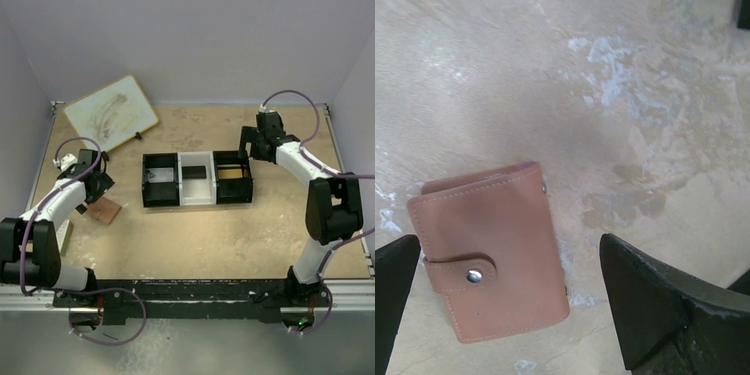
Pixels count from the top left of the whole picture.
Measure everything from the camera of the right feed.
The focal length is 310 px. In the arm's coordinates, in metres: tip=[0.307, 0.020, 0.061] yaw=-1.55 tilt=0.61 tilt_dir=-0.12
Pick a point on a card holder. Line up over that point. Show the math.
Card holder: pixel (491, 253)
Where the gripper would land: (505, 223)
Error right in the image ≈ -0.009 m
Error up in the image ≈ -0.019 m
Image right, in the arm's axes = (cos(yaw), sin(yaw)) = (cos(-1.55), sin(-1.55)) = (0.021, -1.000)
Image up, in the arm's axes = (-sin(yaw), cos(yaw)) = (1.000, 0.021)
Move = error right * image right + error up * image up = -0.009 * (0.021, -1.000) + (-0.019) * (1.000, 0.021) = (-0.019, 0.009) m
Target = tip + move = (0.307, 0.020) + (-0.019, 0.009) = (0.288, 0.029) m
Length of the move = sqrt((-0.019)^2 + 0.009^2) = 0.021 m
Already lined up (within 0.02 m)? 0.021 >= 0.02, so no
